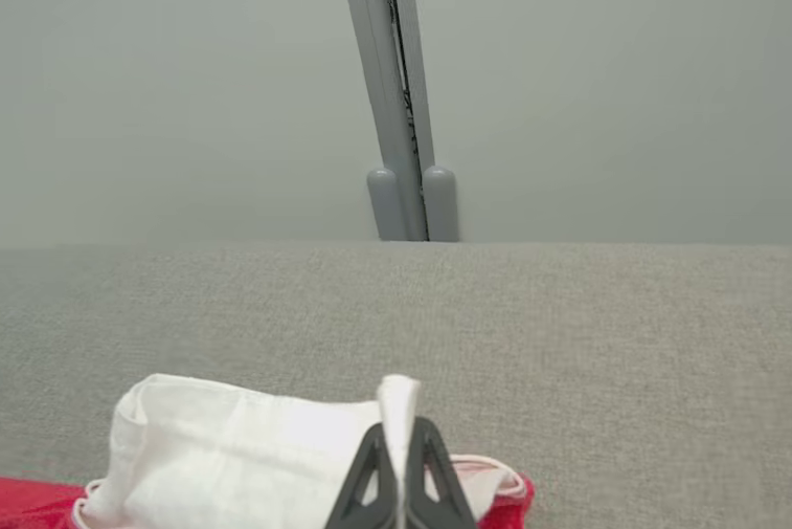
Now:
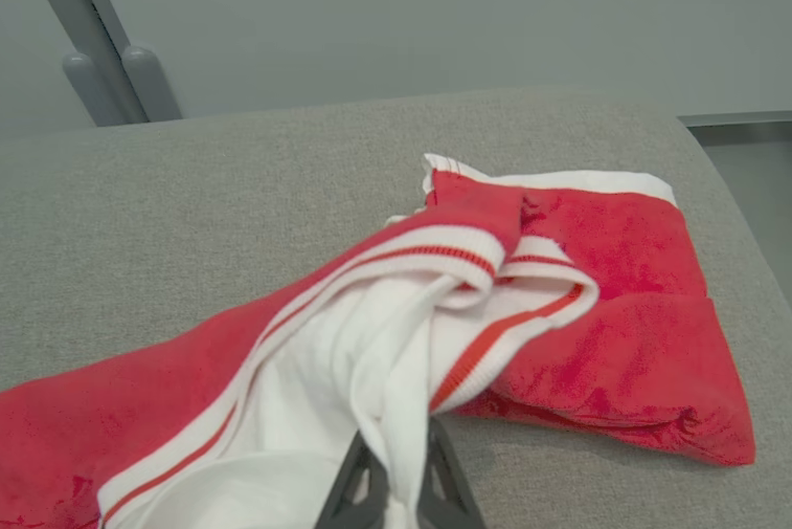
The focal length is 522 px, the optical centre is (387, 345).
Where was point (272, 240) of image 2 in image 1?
[659, 407]
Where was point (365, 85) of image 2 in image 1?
[657, 221]
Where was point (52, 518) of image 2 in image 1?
out of view
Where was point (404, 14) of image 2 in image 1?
[725, 154]
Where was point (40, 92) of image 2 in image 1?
[335, 199]
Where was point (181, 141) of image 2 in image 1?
[528, 269]
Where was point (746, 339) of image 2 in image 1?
out of view
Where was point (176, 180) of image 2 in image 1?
[527, 312]
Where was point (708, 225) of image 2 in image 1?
out of view
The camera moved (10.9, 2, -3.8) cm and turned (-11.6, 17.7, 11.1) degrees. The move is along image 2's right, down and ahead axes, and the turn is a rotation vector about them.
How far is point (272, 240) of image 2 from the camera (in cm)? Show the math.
In image 1: (659, 407)
Lens distortion: small
Without the rotation = (659, 407) rotated by (11.6, -17.7, -11.1) degrees = (475, 266)
Disparity in x = 475 - 272 = 203 px
Pixels from centre = 475 - 387 = 88 px
Depth = (focal length * move right - pixels from centre * move ahead) / disparity = (522 * 10.9 - 88 * (-3.8)) / 203 = (5689.8 - (-334.4)) / 203 = 6024.2 / 203 = 29.7 cm
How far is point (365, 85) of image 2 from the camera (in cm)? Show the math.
In image 1: (657, 221)
Lens distortion: small
Without the rotation = (657, 221) rotated by (11.6, -17.7, -11.1) degrees = (452, 86)
Disparity in x = 452 - 365 = 87 px
Pixels from centre = 452 - 387 = 65 px
Depth = (focal length * move right - pixels from centre * move ahead) / disparity = (522 * 10.9 - 65 * (-3.8)) / 87 = (5689.8 - (-247)) / 87 = 5936.8 / 87 = 68.2 cm
